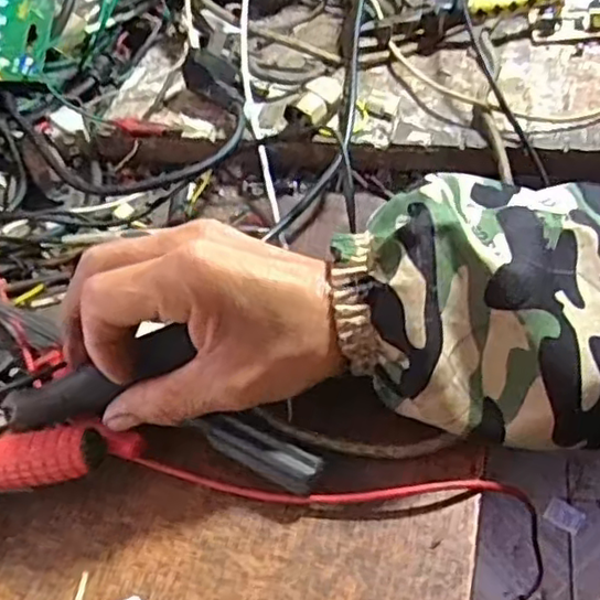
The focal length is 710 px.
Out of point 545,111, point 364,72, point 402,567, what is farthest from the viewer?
point 364,72

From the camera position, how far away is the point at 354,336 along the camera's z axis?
12.23 inches

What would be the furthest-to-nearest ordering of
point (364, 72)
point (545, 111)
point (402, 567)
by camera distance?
point (364, 72) → point (545, 111) → point (402, 567)

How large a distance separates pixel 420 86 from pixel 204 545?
323 millimetres

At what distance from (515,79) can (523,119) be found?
0.193 ft

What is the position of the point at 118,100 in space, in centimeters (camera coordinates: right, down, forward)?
(-12.9, -14.4, 52.4)

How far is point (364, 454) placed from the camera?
12.92 inches

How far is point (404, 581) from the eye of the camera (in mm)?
295

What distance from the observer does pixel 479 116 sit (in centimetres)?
43.9

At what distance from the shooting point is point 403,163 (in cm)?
45.2

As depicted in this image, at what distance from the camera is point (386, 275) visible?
12.27 inches

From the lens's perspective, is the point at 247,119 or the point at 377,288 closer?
the point at 377,288

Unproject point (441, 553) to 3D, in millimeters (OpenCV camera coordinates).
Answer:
(61, 108, 300)

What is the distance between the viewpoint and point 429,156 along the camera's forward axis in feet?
1.458

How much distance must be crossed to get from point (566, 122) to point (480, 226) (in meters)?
0.157

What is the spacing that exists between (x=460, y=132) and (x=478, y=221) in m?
0.126

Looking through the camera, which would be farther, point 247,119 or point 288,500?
point 247,119

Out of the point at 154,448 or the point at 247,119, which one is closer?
the point at 154,448

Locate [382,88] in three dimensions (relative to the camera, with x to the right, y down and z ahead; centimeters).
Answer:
(5.7, -14.6, 48.2)

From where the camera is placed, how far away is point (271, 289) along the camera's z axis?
0.302m

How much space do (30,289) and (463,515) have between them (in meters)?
0.284

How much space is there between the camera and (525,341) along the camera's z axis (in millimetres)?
303

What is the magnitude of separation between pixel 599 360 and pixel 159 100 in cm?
35.2
